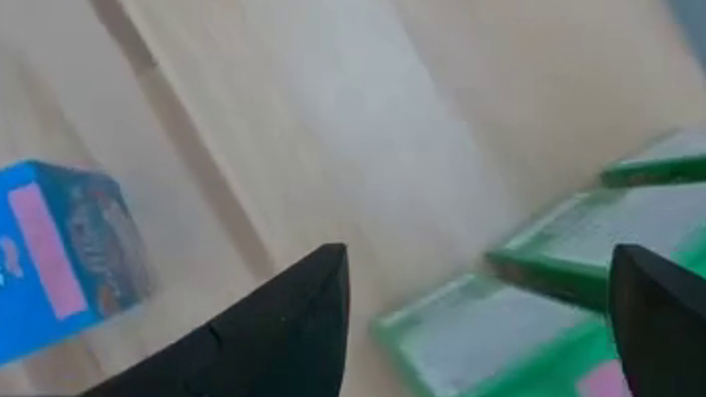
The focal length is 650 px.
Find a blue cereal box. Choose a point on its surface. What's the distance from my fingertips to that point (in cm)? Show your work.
Where the fingertips would meet: at (485, 274), depth ≈ 10.9 cm
Blue cereal box: at (36, 238), depth ≈ 25.1 cm
Forward = object depth - fingertip depth = 25.1 - 10.9 = 14.2 cm
Right of the fingertips ≈ -16.2 cm
Down from the fingertips ≈ 1.0 cm
Distance = √(forward² + right² + down²) = √(14.2² + (-16.2)² + 1.0²) = 21.6 cm
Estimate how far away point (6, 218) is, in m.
0.250
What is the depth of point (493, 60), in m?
0.261
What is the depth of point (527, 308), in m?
0.162
